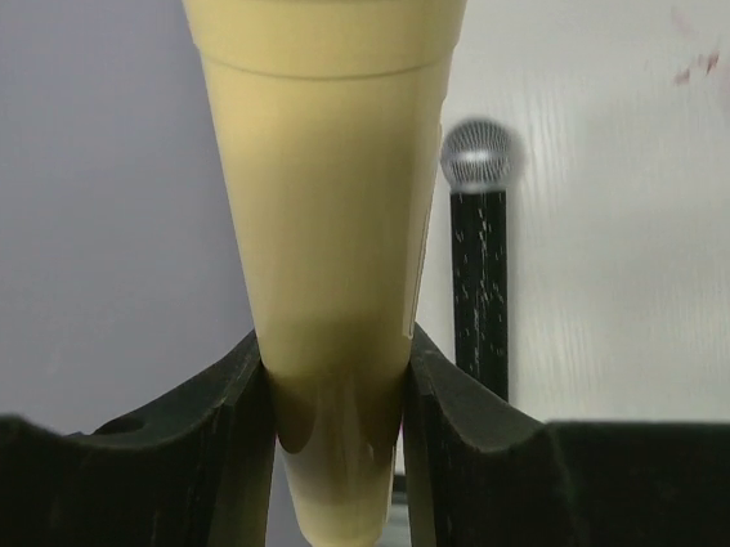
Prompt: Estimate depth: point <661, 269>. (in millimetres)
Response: about 336mm

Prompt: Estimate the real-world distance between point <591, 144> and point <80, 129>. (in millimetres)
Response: about 347mm

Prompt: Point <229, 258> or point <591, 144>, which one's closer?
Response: point <591, 144>

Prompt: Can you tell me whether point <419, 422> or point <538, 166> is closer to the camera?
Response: point <419, 422>

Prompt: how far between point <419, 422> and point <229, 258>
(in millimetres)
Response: about 373mm

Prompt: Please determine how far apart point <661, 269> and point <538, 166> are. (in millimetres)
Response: about 108mm

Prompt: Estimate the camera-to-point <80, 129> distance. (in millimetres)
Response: about 333mm

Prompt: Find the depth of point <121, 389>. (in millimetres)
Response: about 339mm

